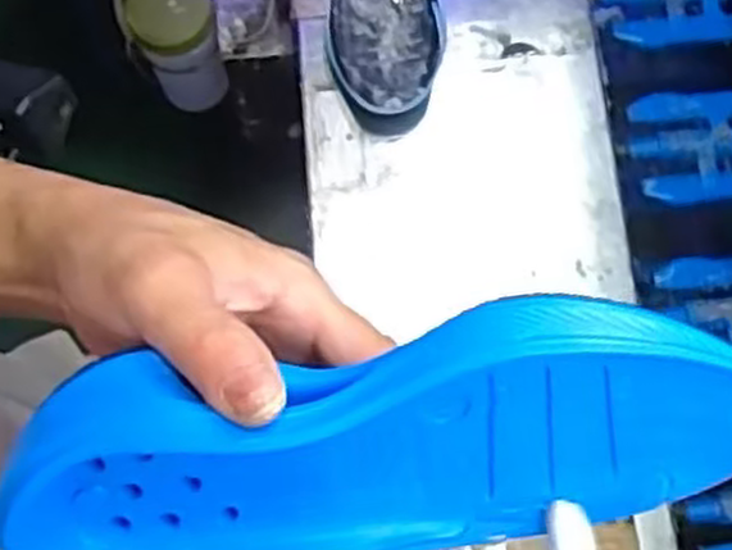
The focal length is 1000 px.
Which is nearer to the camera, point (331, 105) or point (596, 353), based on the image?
point (596, 353)

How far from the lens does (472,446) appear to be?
1.066 ft

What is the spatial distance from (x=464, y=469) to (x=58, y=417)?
0.13 meters

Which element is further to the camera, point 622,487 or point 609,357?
point 622,487

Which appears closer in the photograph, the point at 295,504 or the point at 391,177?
the point at 295,504

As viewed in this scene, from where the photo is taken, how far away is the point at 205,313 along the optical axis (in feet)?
1.00

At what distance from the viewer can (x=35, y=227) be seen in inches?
14.12

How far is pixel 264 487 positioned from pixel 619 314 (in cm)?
12.8

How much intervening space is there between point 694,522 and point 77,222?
0.56 meters

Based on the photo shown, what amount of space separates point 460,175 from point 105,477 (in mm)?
510

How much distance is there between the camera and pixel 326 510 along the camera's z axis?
1.102 feet

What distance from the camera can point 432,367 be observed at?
295mm

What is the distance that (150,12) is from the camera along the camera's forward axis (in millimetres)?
886

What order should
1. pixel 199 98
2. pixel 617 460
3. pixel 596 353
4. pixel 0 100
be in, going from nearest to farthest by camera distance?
pixel 596 353
pixel 617 460
pixel 0 100
pixel 199 98

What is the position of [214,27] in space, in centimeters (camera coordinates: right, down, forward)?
(-13.6, -22.2, 88.8)

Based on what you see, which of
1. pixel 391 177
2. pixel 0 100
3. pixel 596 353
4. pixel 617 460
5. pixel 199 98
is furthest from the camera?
pixel 199 98

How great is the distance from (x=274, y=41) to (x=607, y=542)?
0.50 metres

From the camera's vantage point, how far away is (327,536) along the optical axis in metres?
0.34

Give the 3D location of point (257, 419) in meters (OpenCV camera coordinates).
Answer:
(-0.032, 0.042, 0.290)

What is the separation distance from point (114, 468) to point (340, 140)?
1.667ft

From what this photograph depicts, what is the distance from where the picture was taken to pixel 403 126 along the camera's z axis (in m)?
0.79

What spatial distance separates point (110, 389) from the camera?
30.7cm

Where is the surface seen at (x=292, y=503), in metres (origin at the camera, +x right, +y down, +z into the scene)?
(-0.024, 0.076, 0.334)
